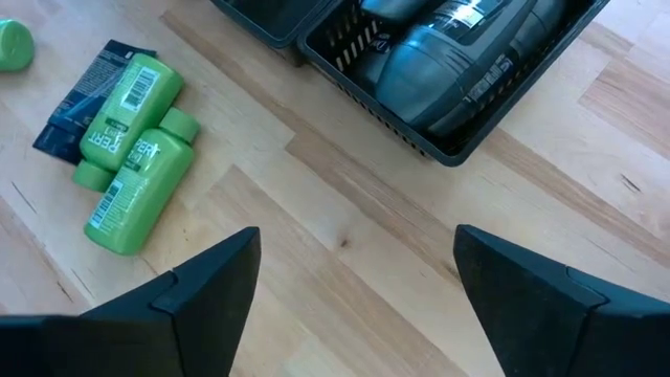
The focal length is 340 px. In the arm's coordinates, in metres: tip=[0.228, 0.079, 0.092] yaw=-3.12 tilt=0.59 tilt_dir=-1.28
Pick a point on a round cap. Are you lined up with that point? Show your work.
Round cap: pixel (180, 124)
Where the gripper would land: (380, 253)
Offset right in the picture ≈ -0.129 m
Offset up in the picture ≈ 0.084 m
Picture right, in the arm's axes = (cos(yaw), sin(yaw)) = (cos(-3.12), sin(-3.12)) = (-1.000, -0.022)
Picture up, in the arm's axes = (-sin(yaw), cos(yaw)) = (0.022, -1.000)
Move = offset right × picture right + offset up × picture up = -0.129 × (-1.000, -0.022) + 0.084 × (0.022, -1.000) = (0.131, -0.081) m
Target = tip + move = (0.228, 0.079) + (0.131, -0.081) = (0.359, -0.002) m
Length of the move = √(0.131² + (-0.081)²) = 0.154 m
Lined up (within 0.02 m)? 0.154 ≥ 0.02, so no
